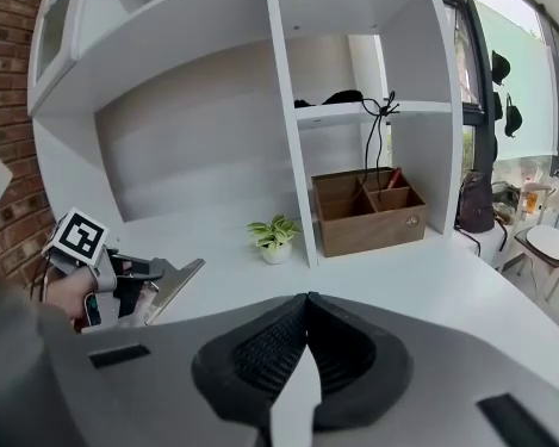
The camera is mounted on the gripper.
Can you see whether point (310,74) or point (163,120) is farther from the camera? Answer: Point (163,120).
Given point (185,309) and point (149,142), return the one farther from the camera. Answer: Point (149,142).
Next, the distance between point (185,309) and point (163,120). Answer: 23.2 inches.
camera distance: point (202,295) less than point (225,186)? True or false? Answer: True.
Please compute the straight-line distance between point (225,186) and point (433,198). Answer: 23.2 inches.
